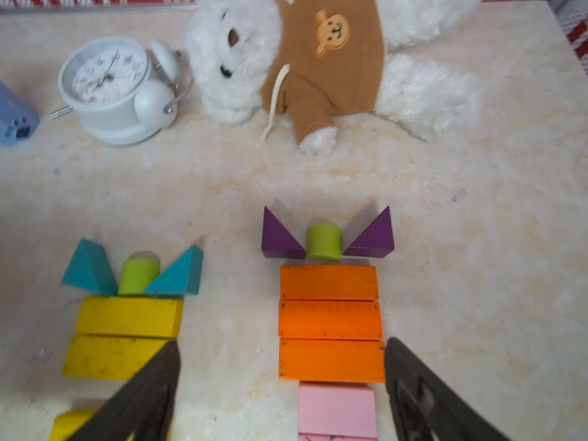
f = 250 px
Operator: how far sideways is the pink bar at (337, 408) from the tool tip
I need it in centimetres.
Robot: 4.5 centimetres right
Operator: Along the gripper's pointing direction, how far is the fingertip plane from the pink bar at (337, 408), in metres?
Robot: 0.049 metres
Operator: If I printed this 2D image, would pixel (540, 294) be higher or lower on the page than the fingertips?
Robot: higher
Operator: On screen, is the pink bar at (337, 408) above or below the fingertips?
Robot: below
